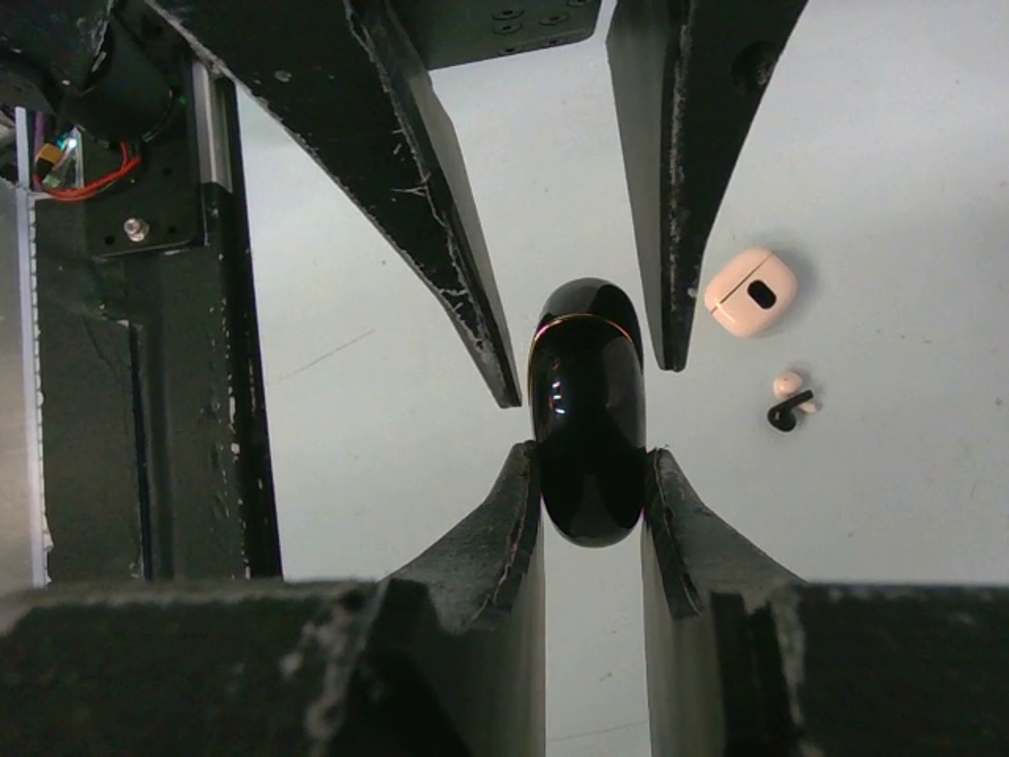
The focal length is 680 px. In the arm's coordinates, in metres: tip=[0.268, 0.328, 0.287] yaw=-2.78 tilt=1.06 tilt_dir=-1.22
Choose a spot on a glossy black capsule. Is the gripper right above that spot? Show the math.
Glossy black capsule: pixel (591, 417)
Spot straight below the gripper: (591, 484)
Error right in the image ≈ -0.002 m
Error up in the image ≈ 0.006 m
Image right, in the arm's axes = (cos(yaw), sin(yaw)) = (cos(-2.78), sin(-2.78)) = (-0.935, -0.354)
Image up, in the arm's axes = (-sin(yaw), cos(yaw)) = (0.354, -0.935)
Move = error right · image right + error up · image up = -0.002 · (-0.935, -0.354) + 0.006 · (0.354, -0.935) = (0.004, -0.005) m
Goal = tip + move = (0.268, 0.328) + (0.004, -0.005) = (0.272, 0.323) m
Length of the move = √(0.004² + (-0.005)²) = 0.006 m
Lined up (within 0.02 m)? 0.006 < 0.02, so yes
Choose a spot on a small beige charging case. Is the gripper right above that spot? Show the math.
Small beige charging case: pixel (751, 290)
Spot straight below the gripper: (591, 484)
Error right in the image ≈ 0.095 m
Error up in the image ≈ 0.115 m
Image right, in the arm's axes = (cos(yaw), sin(yaw)) = (cos(-2.78), sin(-2.78)) = (-0.935, -0.354)
Image up, in the arm's axes = (-sin(yaw), cos(yaw)) = (0.354, -0.935)
Move = error right · image right + error up · image up = 0.095 · (-0.935, -0.354) + 0.115 · (0.354, -0.935) = (-0.048, -0.141) m
Goal = tip + move = (0.268, 0.328) + (-0.048, -0.141) = (0.220, 0.187) m
Length of the move = √((-0.048)² + (-0.141)²) = 0.149 m
Lined up (within 0.02 m)? 0.149 ≥ 0.02, so no
